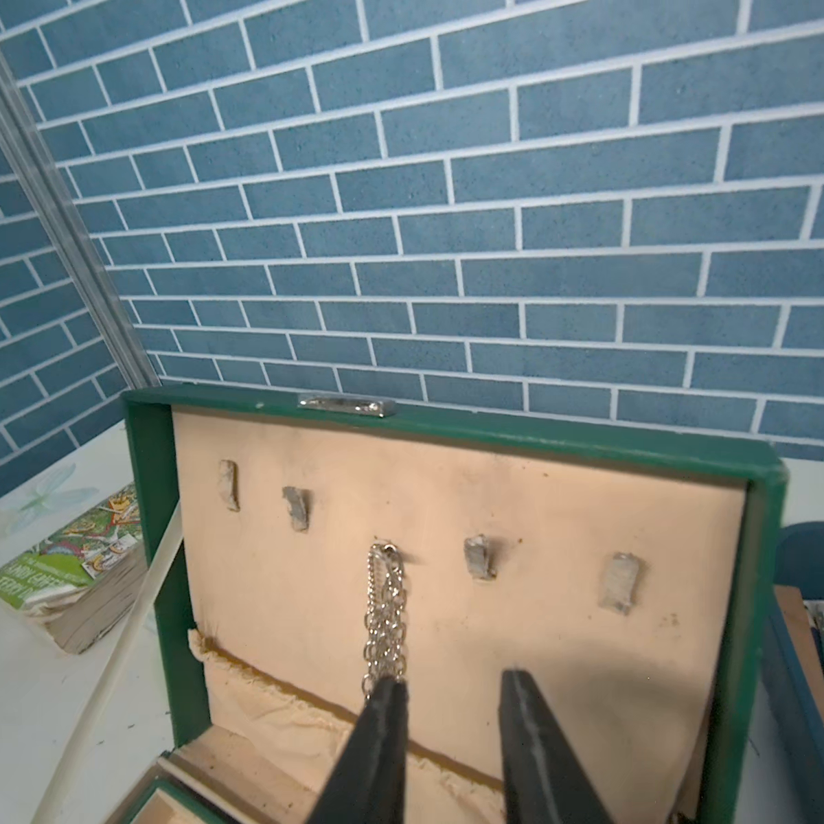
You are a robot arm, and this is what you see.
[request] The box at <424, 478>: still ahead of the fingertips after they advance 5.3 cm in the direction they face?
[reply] Yep
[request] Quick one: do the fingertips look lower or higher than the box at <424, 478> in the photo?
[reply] Lower
